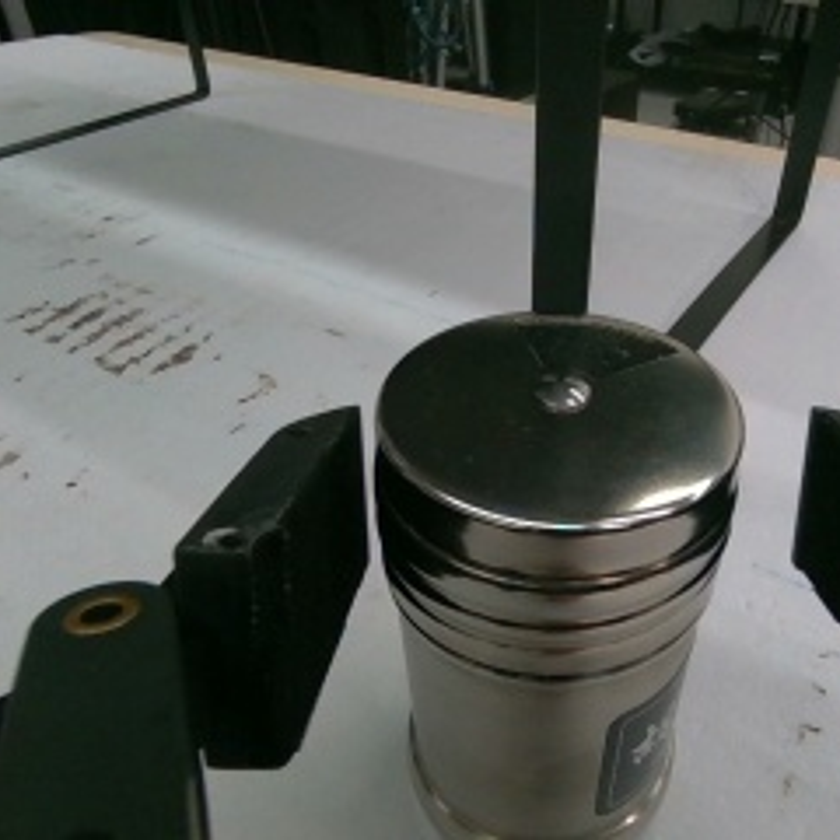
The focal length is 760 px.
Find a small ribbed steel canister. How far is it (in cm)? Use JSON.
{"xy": [558, 421], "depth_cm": 6.9}
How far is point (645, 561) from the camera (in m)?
0.06
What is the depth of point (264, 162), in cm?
36.9
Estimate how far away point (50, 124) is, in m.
0.42
